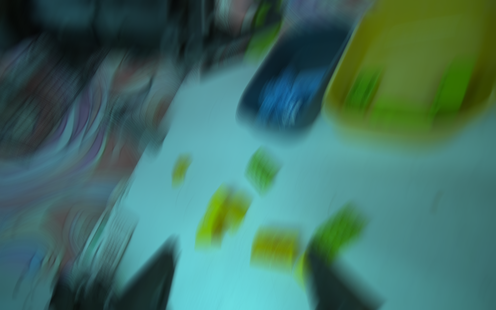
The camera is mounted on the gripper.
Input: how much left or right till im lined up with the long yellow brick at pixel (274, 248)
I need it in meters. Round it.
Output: 0.06 to the right
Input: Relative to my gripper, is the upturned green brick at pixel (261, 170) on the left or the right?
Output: right
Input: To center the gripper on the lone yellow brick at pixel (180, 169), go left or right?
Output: left
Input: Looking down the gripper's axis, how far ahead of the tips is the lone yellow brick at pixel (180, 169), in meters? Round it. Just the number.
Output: 0.35
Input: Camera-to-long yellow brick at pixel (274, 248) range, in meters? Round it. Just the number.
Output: 0.26
